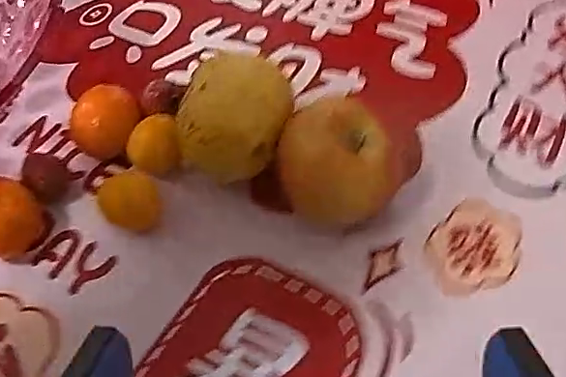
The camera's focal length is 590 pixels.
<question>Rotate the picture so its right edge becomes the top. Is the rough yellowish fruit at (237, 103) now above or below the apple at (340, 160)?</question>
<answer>Below</answer>
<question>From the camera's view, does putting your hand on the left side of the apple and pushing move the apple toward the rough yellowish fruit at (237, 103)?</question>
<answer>No</answer>
